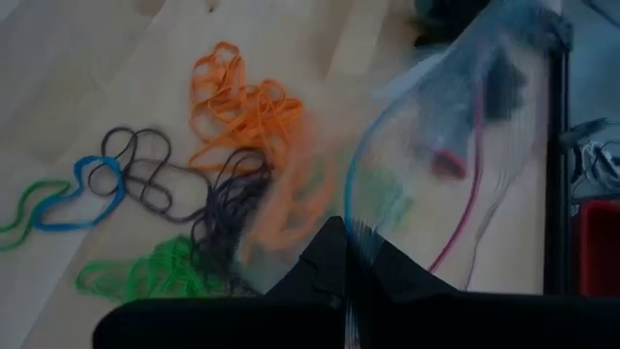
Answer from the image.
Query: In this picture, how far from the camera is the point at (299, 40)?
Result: 34.4 cm
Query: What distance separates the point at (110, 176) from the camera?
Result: 24.2 cm
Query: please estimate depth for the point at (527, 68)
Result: 49.3 cm
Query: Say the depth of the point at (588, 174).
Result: 176.6 cm
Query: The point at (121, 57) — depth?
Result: 26.9 cm
